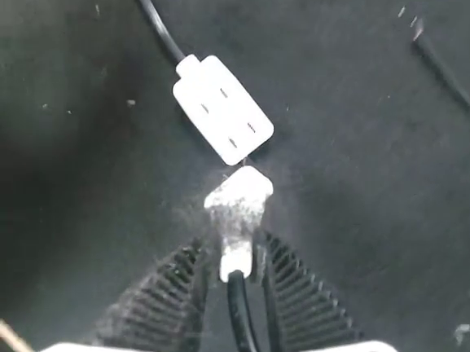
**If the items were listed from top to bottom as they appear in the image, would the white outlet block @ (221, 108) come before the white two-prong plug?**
Yes.

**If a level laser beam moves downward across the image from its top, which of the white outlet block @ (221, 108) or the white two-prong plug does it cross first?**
The white outlet block.

